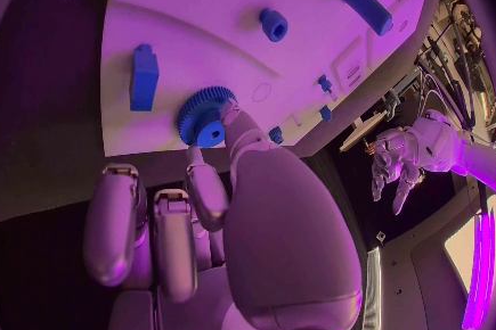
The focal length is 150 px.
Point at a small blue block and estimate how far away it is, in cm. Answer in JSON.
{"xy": [145, 73], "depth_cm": 5.7}
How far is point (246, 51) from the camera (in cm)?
8.9
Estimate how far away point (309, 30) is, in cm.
9.4
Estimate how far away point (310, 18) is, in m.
0.08
